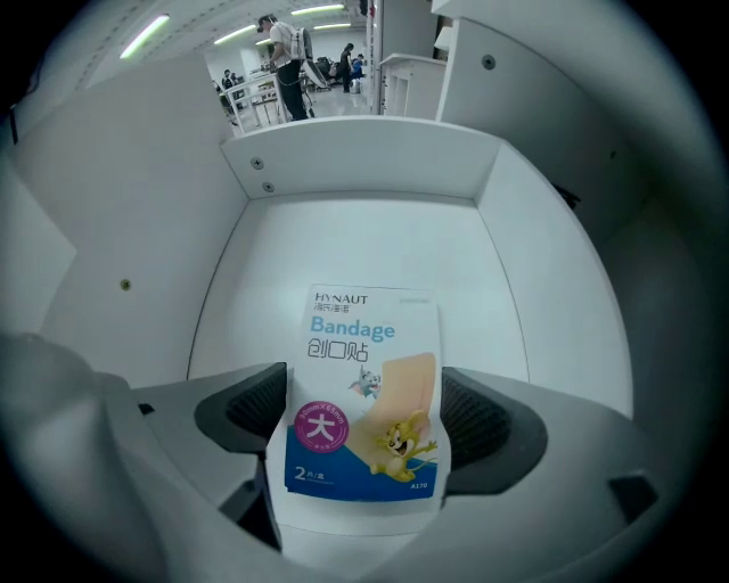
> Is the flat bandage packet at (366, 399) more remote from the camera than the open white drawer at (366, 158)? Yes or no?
No.
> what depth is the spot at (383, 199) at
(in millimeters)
178 mm.
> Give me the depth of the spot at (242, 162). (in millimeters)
140 mm.
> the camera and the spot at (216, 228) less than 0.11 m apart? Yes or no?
No.
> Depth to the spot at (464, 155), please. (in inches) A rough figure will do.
5 in.
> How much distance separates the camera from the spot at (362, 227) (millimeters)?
162 mm.
